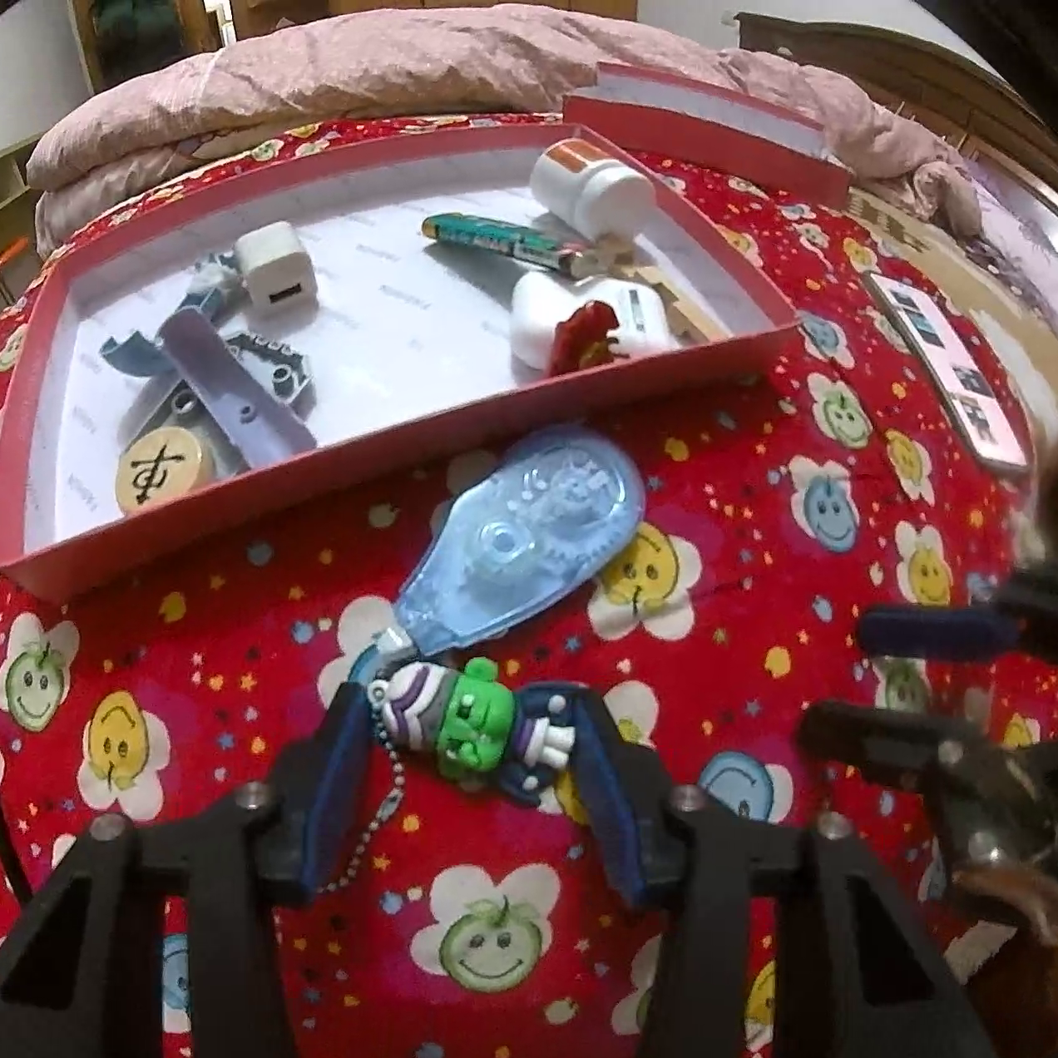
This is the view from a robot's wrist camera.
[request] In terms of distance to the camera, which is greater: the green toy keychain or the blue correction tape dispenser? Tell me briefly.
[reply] The blue correction tape dispenser is the more distant one.
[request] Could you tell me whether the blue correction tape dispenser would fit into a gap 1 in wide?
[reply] no
